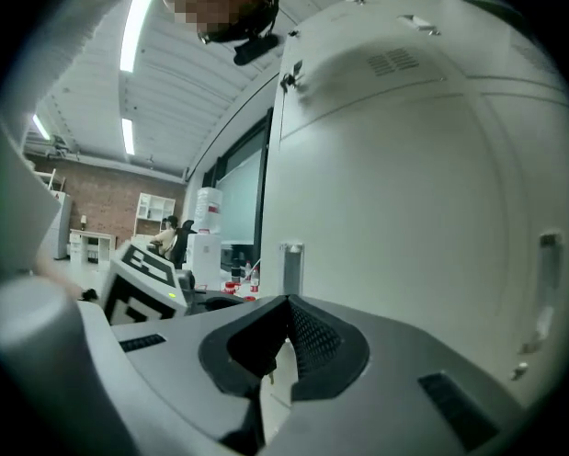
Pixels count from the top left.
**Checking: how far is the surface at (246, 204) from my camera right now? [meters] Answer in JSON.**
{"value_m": 1.810}

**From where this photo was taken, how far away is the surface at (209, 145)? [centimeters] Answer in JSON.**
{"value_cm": 237.1}

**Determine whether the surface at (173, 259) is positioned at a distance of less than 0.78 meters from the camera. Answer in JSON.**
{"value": false}

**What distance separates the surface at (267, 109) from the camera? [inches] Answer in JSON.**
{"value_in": 64.0}

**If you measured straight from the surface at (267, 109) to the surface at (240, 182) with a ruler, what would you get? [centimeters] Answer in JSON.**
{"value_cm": 114.5}

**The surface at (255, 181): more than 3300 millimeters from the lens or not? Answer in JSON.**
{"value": false}

